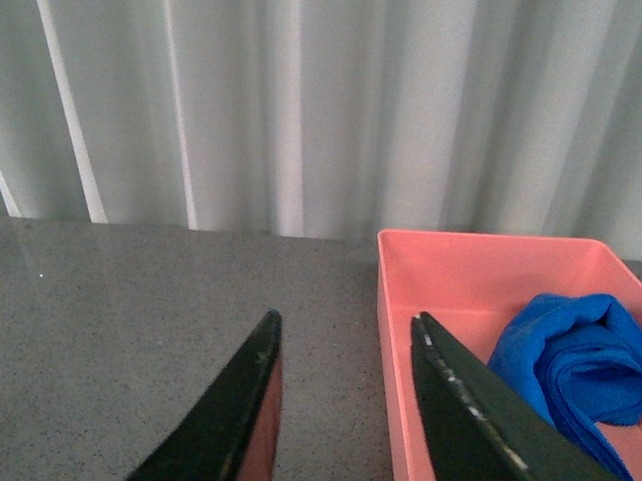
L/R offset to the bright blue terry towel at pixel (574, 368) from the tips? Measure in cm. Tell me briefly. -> About 21.2 cm to the right.
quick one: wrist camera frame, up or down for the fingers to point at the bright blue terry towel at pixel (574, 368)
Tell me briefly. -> Down.
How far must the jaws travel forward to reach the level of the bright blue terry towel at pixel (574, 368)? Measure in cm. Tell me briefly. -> Roughly 18.6 cm ahead of the tips.
